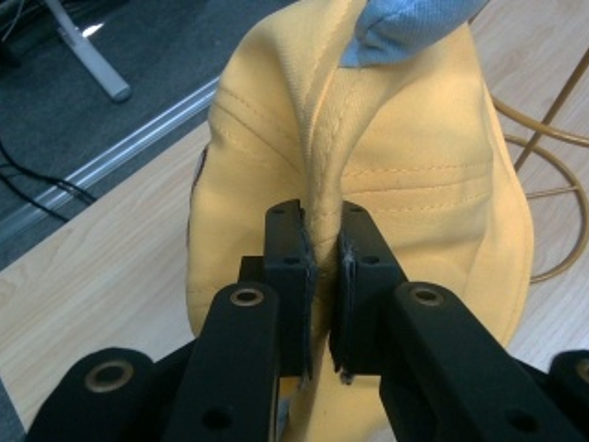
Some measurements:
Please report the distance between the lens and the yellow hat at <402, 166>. approximately 12.4 centimetres
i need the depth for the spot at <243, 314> approximately 6.8 centimetres
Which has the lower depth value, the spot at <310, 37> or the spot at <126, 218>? the spot at <310, 37>
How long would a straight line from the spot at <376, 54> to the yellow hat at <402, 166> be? approximately 4.0 centimetres
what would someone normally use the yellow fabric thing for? wearing on the head
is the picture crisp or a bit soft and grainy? it's a bit soft and grainy, but the main things are still easy to make out.
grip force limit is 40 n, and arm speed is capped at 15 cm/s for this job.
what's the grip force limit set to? 40 n
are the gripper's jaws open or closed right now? closed, pinching the fabric
